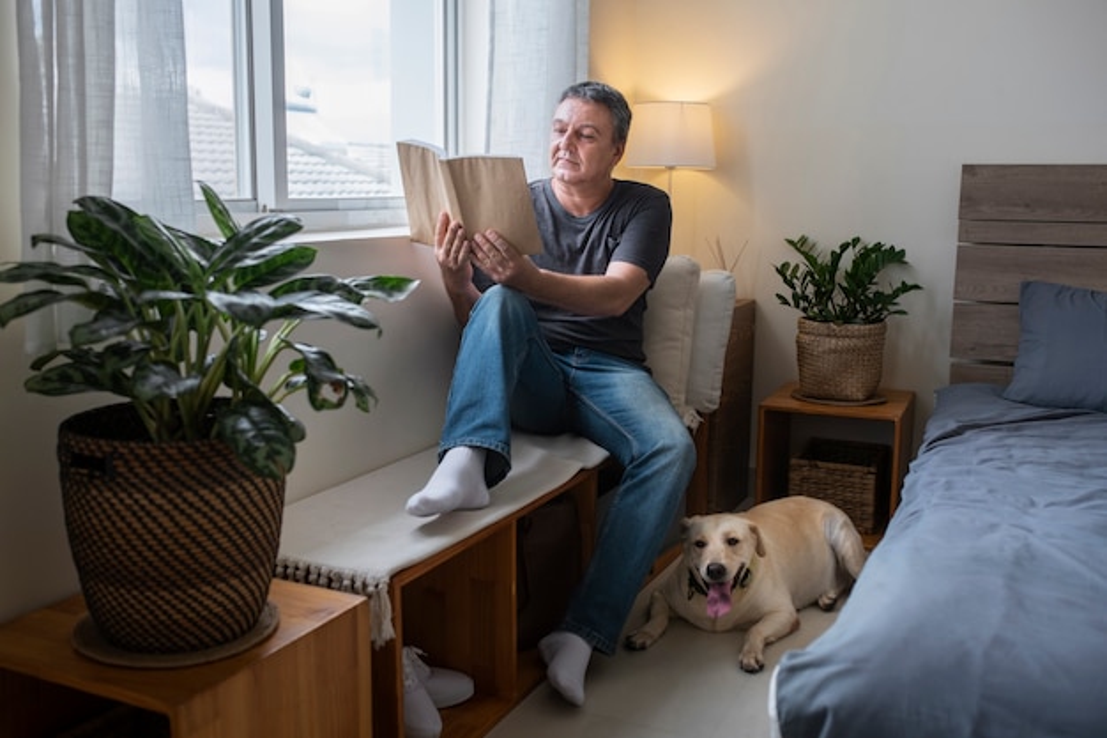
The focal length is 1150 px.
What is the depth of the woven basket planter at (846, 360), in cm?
326.2
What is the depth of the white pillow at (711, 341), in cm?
298.6
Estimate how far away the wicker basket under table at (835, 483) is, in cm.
329.1
